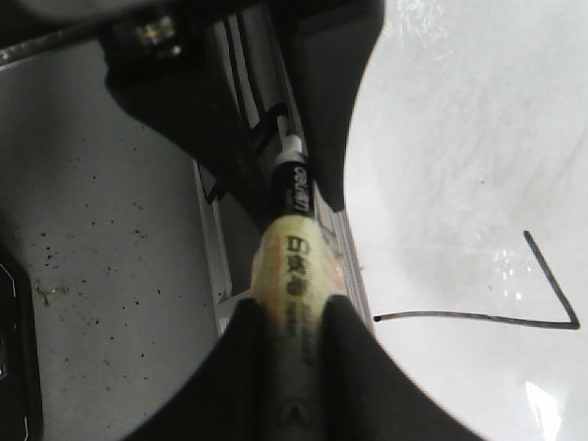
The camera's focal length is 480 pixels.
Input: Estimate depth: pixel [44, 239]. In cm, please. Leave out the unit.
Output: 100.0
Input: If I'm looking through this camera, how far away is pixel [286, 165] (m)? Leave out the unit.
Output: 0.158
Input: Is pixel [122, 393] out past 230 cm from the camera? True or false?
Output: false
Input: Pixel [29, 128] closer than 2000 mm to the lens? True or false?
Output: true
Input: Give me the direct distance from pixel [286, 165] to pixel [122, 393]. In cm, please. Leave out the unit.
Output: 96.4
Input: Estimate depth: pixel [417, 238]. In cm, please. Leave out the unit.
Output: 28.6
